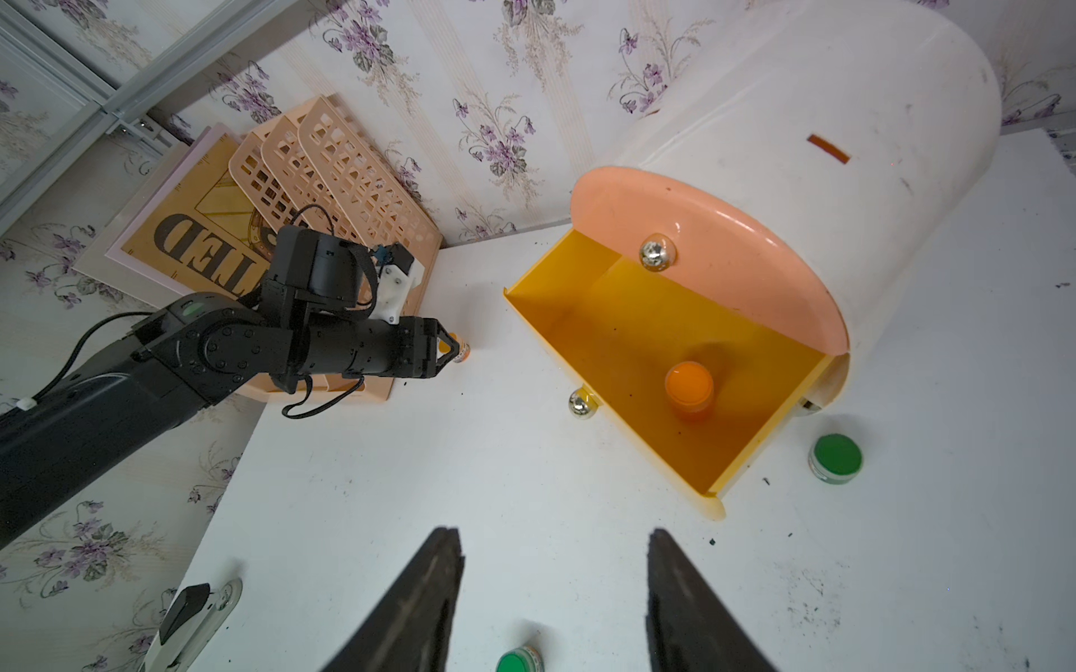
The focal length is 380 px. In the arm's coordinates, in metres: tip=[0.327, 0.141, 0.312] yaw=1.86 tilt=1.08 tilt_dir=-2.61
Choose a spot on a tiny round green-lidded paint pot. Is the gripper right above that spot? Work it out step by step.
Tiny round green-lidded paint pot: pixel (835, 458)
Spot straight below the gripper: (682, 578)
Gap right in the image: about 0.135 m
Gap up in the image: about 0.078 m
Image right, in the arm's axes = (cos(yaw), sin(yaw)) = (cos(1.86), sin(1.86)) = (-0.285, 0.958)
Image up, in the arm's axes = (-sin(yaw), cos(yaw)) = (-0.958, -0.285)
Move = gap right * image right + gap up * image up = 0.135 * (-0.285, 0.958) + 0.078 * (-0.958, -0.285) = (-0.113, 0.107) m
Target = tip + move = (0.327, 0.141) + (-0.113, 0.107) = (0.214, 0.248) m
Distance to move = sqrt((-0.113)^2 + 0.107^2) = 0.156 m
Lined up (within 0.02 m)? 0.156 >= 0.02, so no
